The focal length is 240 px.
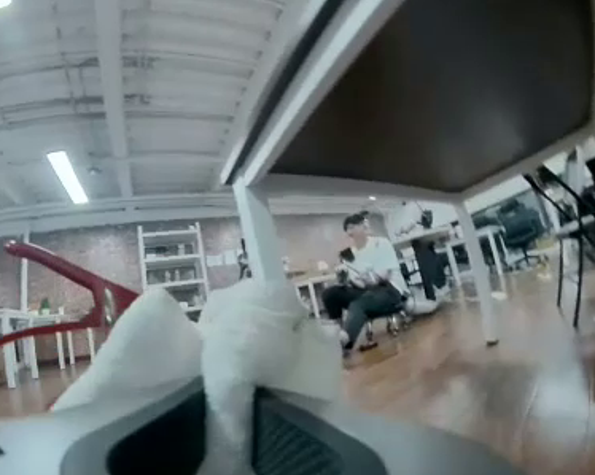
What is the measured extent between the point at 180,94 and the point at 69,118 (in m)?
1.432

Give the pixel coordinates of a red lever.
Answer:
[77,270]

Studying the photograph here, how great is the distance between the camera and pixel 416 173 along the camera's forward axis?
2.537ft

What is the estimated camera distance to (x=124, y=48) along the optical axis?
162.4 centimetres

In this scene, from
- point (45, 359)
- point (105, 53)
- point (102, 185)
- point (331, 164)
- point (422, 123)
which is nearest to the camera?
point (422, 123)

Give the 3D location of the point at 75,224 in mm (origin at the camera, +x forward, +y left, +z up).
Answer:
(3066, 3822, 321)

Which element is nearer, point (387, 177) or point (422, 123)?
point (422, 123)

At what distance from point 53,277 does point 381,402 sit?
469.8 cm

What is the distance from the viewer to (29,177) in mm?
2237

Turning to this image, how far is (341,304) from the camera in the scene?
1921mm

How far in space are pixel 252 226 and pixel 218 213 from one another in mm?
4388

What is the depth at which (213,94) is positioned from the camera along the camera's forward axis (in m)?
2.634

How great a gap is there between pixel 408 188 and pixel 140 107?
9.958ft

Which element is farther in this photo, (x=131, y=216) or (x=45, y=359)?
(x=131, y=216)

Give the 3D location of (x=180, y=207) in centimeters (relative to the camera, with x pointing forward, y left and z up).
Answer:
(420.0, 219.6, 61.9)

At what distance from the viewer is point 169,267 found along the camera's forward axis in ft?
11.696

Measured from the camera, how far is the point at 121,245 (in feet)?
11.346

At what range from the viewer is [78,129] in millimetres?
2136
